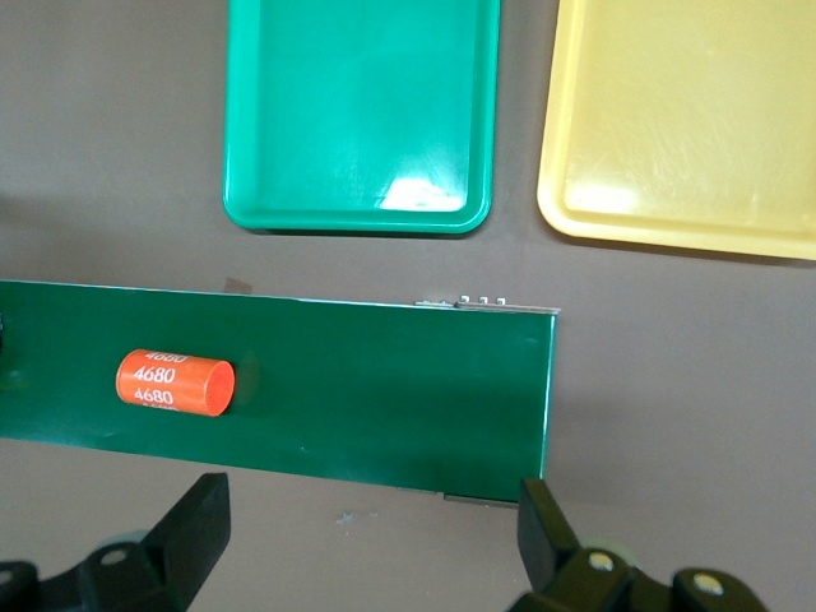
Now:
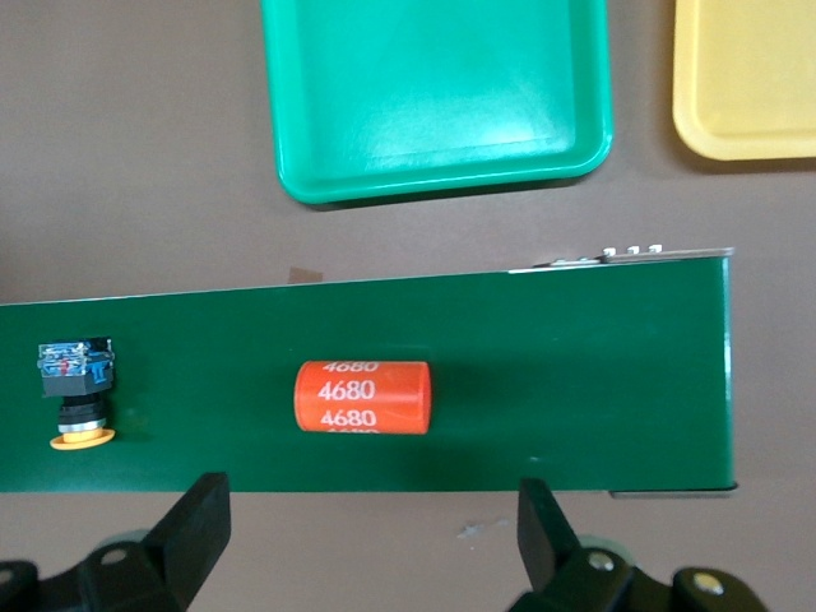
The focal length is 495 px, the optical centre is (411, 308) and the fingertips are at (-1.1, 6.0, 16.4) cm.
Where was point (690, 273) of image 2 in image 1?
[524, 324]
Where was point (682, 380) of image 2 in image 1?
[508, 412]
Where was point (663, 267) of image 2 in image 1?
[502, 316]
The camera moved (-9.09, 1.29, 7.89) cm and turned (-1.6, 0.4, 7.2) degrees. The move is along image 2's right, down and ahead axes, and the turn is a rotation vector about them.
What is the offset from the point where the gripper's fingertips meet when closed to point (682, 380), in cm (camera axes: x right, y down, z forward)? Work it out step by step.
In image 1: (508, 412)
Lens distortion: small
Without the rotation = (508, 412) rotated by (1.6, -0.4, -7.2) degrees = (515, 385)
Parallax in x = 515 - 682 = -167 px
Pixels from centre = 515 - 411 = 104 px
Depth = (focal length * move right - pixels from centre * move ahead) / parallax = (495 * (-9.09) - 104 * 7.89) / (-167) = (-4499.55 - 820.56) / (-167) = -5320.11 / (-167) = 31.9 cm
Right of the camera ~ 17.7 cm
Down from the camera ~ 4.7 cm
From the fingertips = (right, down, depth) - fingertips = (17.7, 4.7, 31.9) - (-1.1, 6.0, 16.4) = (18.8, -1.3, 15.5) cm
Is that point where the fingertips would close? no
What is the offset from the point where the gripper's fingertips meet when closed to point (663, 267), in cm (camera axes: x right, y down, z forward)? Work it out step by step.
In image 1: (502, 316)
Lens distortion: small
Without the rotation = (502, 316) rotated by (1.6, -0.4, -7.2) degrees = (498, 291)
Parallax in x = 498 - 663 = -165 px
Pixels from centre = 498 - 411 = 87 px
Depth = (focal length * move right - pixels from centre * move ahead) / parallax = (495 * (-9.09) - 87 * 7.89) / (-165) = (-4499.55 - 686.43) / (-165) = -5185.98 / (-165) = 31.4 cm
Right of the camera ~ 16.1 cm
Down from the camera ~ -2.7 cm
From the fingertips = (right, down, depth) - fingertips = (16.1, -2.7, 31.4) - (-1.1, 6.0, 16.4) = (17.2, -8.7, 15.0) cm
Is that point where the fingertips would close? no
